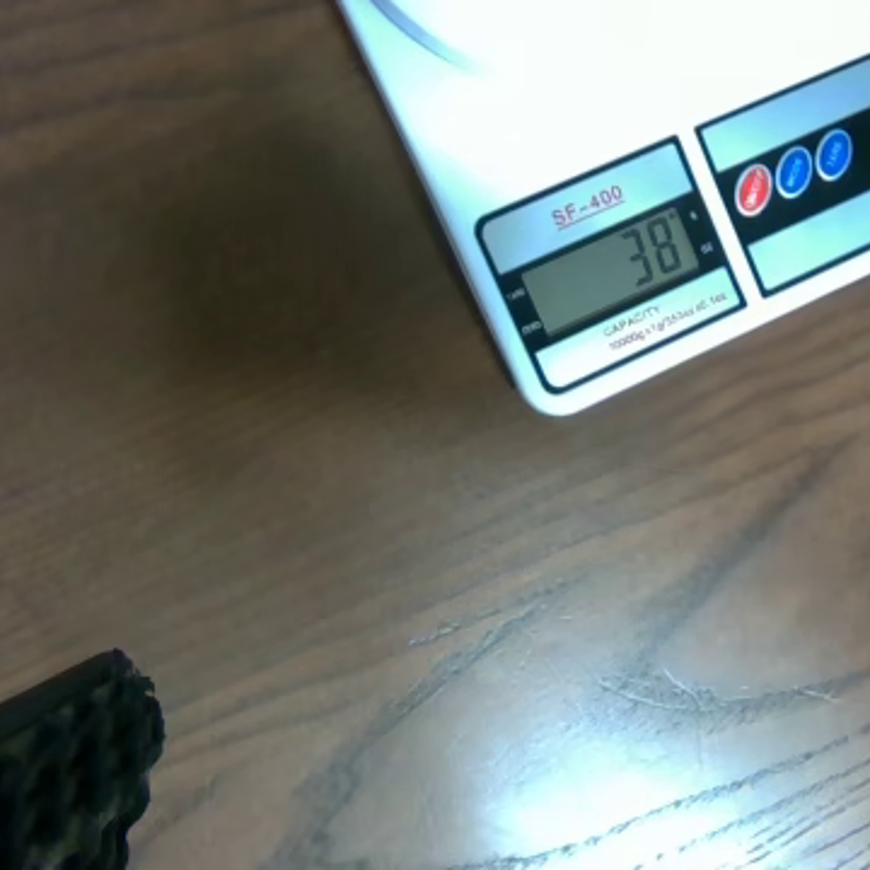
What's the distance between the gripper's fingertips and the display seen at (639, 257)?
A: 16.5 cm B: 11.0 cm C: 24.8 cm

A

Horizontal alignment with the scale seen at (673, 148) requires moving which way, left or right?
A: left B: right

B

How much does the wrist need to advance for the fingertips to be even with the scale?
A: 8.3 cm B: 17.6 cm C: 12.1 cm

B

